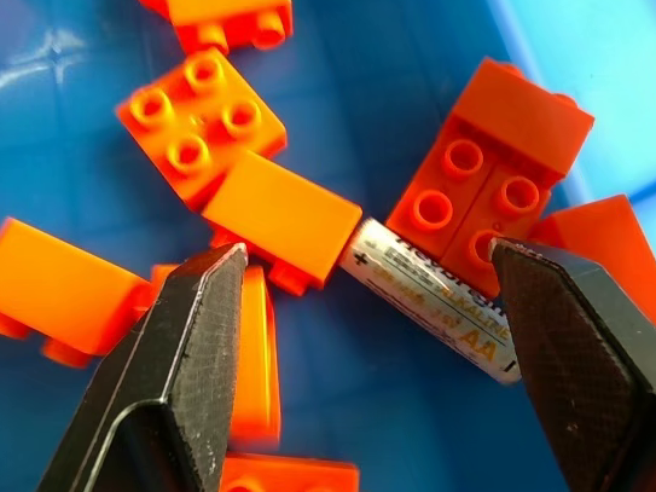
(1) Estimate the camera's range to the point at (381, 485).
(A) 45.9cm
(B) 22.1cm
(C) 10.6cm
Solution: (C) 10.6cm
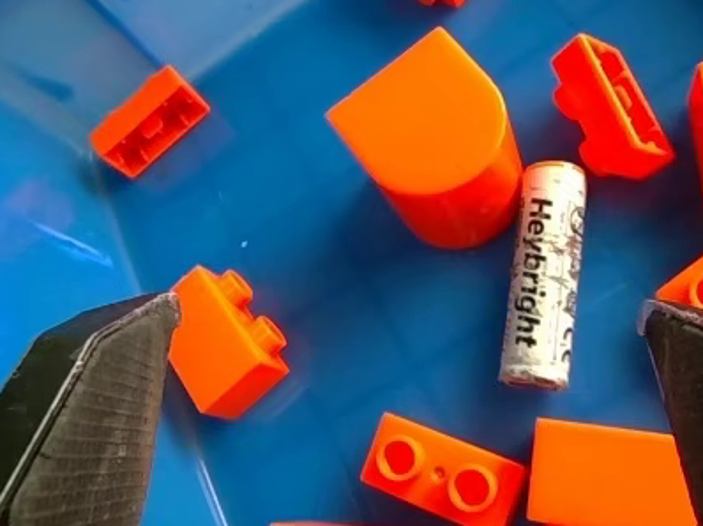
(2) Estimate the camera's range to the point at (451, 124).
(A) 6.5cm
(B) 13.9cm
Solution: (B) 13.9cm
